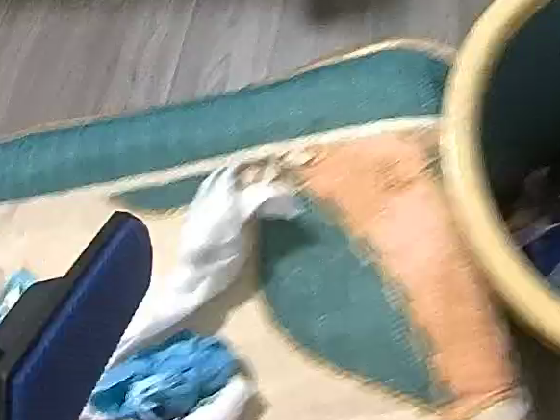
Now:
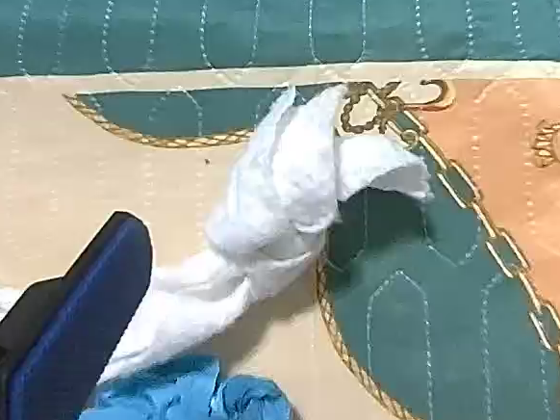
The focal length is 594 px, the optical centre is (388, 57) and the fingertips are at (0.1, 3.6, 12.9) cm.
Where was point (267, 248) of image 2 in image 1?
[207, 256]
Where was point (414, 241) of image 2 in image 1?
[303, 247]
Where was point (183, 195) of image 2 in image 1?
[174, 242]
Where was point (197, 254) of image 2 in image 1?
[175, 267]
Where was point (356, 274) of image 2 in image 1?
[272, 272]
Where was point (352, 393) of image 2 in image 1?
[281, 348]
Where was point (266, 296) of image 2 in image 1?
[219, 290]
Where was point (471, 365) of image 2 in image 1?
[350, 323]
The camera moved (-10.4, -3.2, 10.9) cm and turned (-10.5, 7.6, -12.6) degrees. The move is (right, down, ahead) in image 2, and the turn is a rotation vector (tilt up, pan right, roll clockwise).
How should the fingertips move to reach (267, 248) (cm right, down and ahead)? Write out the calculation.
Match in image 1: (207, 256)
Lens distortion: too large to triangulate
Depth by eye ≈ 16.0 cm
Right of the camera ≈ -3.4 cm
Down from the camera ≈ 5.4 cm
From the fingertips = (right, down, depth) - fingertips = (-3.4, 5.4, 16.0) - (0.1, 3.6, 12.9) = (-3.5, 1.8, 3.1) cm
If I closed now, would that point be between the fingertips? no
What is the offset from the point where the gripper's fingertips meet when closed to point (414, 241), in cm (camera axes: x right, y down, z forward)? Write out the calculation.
Match in image 1: (303, 247)
Lens distortion: small
With the camera's turn undone = (303, 247) rotated by (10.5, -7.6, 12.6) degrees = (198, 106)
Disparity in x = 198 - 414 = -216 px
Pixels from centre = 198 - 388 = -190 px
Depth = (focal length × move right - pixels from centre × move ahead) / disparity = (594 × (-10.4) - (-190) × 10.9) / (-216) = (-6177.6 - (-2071)) / (-216) = -4106.6 / (-216) = 19.0 cm
Right of the camera ≈ 0.9 cm
Down from the camera ≈ 6.1 cm
From the fingertips = (right, down, depth) - fingertips = (0.9, 6.1, 19.0) - (0.1, 3.6, 12.9) = (0.8, 2.5, 6.1) cm
If I closed now, would that point be between the fingertips? no
